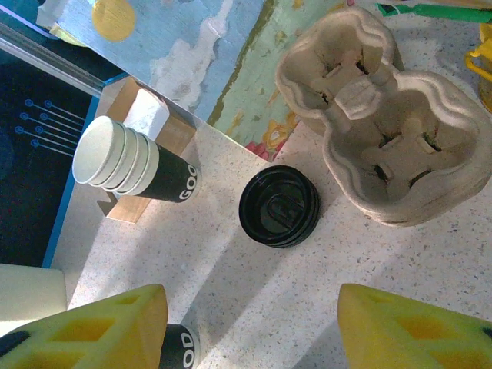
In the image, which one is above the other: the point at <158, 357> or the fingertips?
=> the fingertips
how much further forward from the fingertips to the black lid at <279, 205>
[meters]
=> approximately 0.230 m
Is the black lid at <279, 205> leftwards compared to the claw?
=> nope
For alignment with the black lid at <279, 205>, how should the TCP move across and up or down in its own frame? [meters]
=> right: 0.034 m, then down: 0.098 m
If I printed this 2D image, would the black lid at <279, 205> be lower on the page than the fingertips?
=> nope
